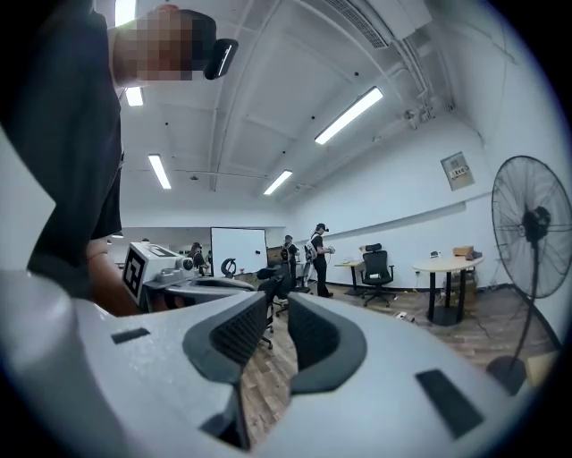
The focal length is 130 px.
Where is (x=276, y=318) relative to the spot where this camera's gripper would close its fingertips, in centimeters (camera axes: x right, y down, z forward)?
(-3.7, 157.7, 209.9)

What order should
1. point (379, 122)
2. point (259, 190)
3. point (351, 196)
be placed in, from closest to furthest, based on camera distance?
point (379, 122) < point (351, 196) < point (259, 190)

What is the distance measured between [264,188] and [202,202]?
2139 millimetres

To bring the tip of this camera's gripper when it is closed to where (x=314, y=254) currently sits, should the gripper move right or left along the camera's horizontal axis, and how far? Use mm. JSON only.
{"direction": "right", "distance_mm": 776}

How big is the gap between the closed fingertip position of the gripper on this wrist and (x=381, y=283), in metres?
2.825

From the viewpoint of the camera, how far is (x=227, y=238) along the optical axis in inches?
95.45

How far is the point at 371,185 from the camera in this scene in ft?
8.699

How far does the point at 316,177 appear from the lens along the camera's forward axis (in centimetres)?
367.5

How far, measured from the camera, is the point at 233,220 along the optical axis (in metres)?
4.462

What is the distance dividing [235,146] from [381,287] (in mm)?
4606

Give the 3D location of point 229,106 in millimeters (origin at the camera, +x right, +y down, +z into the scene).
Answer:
(-804, -1976, 1662)

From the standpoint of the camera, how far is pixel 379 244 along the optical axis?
2592 mm

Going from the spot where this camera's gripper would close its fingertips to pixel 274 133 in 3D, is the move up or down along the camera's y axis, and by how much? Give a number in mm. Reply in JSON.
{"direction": "up", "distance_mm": 2048}

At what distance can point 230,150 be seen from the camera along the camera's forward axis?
2692mm

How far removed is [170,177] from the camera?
10.751 ft

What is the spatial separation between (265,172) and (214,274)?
3.056 metres

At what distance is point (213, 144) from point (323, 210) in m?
3.402

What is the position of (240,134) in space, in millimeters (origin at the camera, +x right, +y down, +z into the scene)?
(-787, -1949, 2399)

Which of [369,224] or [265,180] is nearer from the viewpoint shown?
[369,224]

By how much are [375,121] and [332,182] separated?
6.246 ft

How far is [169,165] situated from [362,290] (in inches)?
231.26

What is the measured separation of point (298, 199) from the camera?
4991 mm

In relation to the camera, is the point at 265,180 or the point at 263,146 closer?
the point at 263,146

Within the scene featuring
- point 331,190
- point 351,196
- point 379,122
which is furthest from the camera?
point 331,190

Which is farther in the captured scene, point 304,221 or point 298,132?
point 304,221

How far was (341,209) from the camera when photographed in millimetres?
3403

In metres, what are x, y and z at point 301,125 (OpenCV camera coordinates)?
(0.447, -2.043, 2.266)
